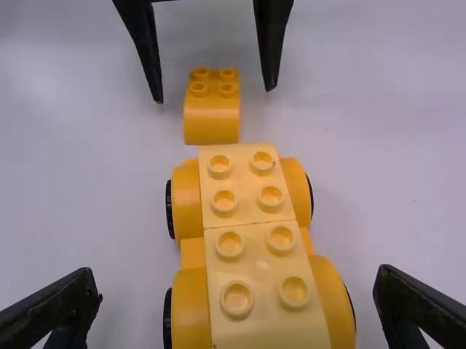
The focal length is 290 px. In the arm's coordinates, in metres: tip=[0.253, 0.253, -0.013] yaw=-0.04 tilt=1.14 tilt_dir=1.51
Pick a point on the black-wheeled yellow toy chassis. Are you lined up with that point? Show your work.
Black-wheeled yellow toy chassis: at (188, 313)
Spot straight below the gripper: (235, 282)
Error right in the picture ≈ -0.014 m
Error up in the picture ≈ -0.011 m
Picture right, in the arm's axes = (cos(yaw), sin(yaw)) = (cos(-0.04), sin(-0.04)) = (0.999, -0.040)
Picture up, in the arm's axes = (-sin(yaw), cos(yaw)) = (0.040, 0.999)
Move = error right × picture right + error up × picture up = -0.014 × (0.999, -0.040) + (-0.011) × (0.040, 0.999) = (-0.014, -0.010) m
New position = tip + move = (0.253, 0.253) + (-0.014, -0.010) = (0.239, 0.243) m
Distance to move = √((-0.014)² + (-0.010)²) = 0.017 m
Lined up (within 0.02 m)? 0.017 < 0.02, so yes
